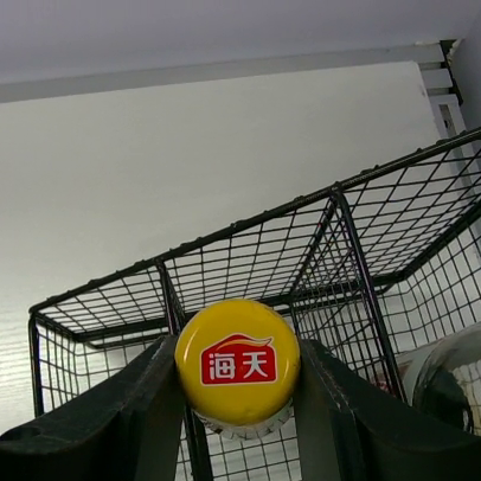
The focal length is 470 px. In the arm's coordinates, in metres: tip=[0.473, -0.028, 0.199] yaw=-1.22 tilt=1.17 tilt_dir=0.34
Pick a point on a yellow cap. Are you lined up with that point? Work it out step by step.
Yellow cap: at (237, 350)
Going straight down, the gripper lands at: (237, 347)
Gap right in the image ≈ 0.000 m
Gap up in the image ≈ -0.006 m
Image right, in the arm's axes = (cos(yaw), sin(yaw)) = (cos(-1.22), sin(-1.22)) = (0.344, -0.939)
Image up, in the arm's axes = (-sin(yaw), cos(yaw)) = (0.939, 0.344)
Move = gap right × image right + gap up × image up = 0.000 × (0.344, -0.939) + (-0.006) × (0.939, 0.344) = (-0.006, -0.002) m
Target = tip + move = (0.473, -0.028) + (-0.006, -0.002) = (0.467, -0.030) m
Length of the move = √((-0.006)² + (-0.002)²) = 0.006 m
Lined up (within 0.02 m)? 0.006 < 0.02, so yes
